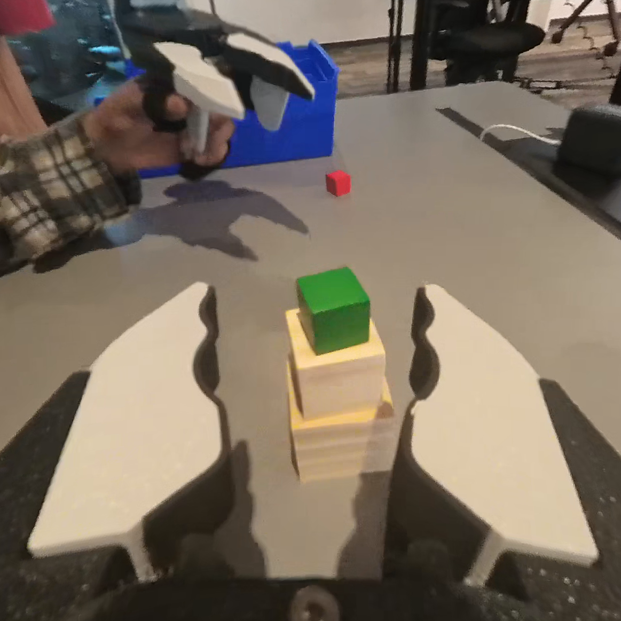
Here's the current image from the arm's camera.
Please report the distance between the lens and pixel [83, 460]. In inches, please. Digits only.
3
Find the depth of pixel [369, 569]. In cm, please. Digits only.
20
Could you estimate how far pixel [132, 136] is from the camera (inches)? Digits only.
14
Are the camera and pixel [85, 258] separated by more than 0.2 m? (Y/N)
Y.
